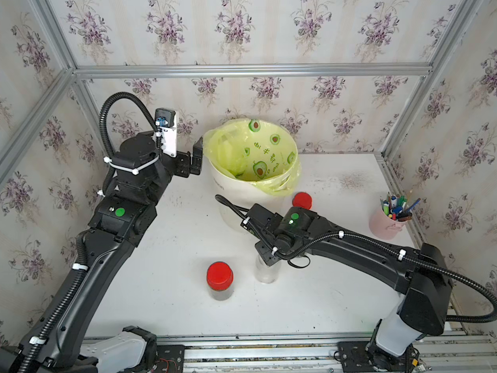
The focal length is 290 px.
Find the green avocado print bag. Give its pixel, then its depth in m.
(264, 154), 0.957 m
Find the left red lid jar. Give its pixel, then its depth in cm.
(220, 275), 77.2 cm
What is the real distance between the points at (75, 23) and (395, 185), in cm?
125.5
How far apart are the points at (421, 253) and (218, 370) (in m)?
0.58
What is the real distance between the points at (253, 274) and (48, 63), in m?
0.89
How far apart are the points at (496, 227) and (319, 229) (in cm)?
58.9
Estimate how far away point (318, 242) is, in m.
0.52
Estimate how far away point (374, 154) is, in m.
1.26
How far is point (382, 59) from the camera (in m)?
0.97
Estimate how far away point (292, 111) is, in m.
1.14
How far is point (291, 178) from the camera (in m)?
0.83
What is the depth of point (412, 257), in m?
0.46
